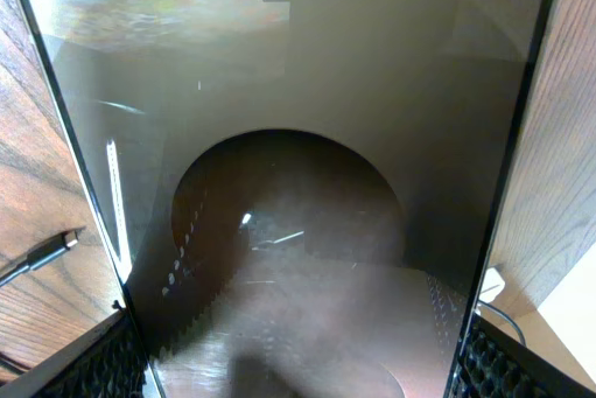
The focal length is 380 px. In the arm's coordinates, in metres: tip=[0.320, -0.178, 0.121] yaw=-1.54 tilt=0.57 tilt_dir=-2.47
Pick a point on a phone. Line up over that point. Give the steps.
Phone: at (303, 187)
Where the gripper would land: (302, 331)
Error right in the picture ≈ 0.006 m
Error up in the picture ≈ 0.038 m
Picture right, in the arm's axes = (cos(yaw), sin(yaw)) = (cos(-1.54), sin(-1.54)) = (0.031, -1.000)
Picture up, in the arm's axes = (-sin(yaw), cos(yaw)) = (1.000, 0.031)
Move = error right × picture right + error up × picture up = 0.006 × (0.031, -1.000) + 0.038 × (1.000, 0.031) = (0.038, -0.005) m
Goal = tip + move = (0.320, -0.178) + (0.038, -0.005) = (0.358, -0.183) m
Distance to move = √(0.038² + (-0.005)²) = 0.038 m
Lined up before the move (within 0.02 m)? 0.038 ≥ 0.02, so no
